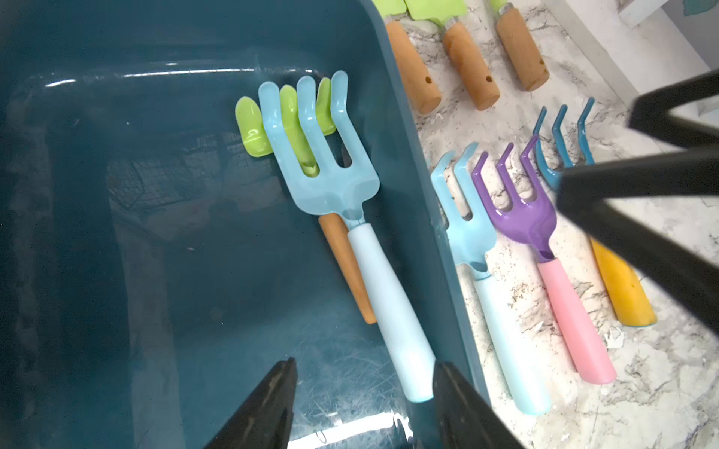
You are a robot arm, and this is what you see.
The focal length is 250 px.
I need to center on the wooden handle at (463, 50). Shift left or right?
right
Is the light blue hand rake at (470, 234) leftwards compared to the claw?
no
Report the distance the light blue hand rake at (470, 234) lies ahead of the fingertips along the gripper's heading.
approximately 13.2 cm
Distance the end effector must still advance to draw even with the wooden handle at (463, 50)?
approximately 22.6 cm
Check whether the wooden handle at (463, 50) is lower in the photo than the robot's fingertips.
no
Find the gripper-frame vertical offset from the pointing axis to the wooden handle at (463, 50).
up 12.2 cm
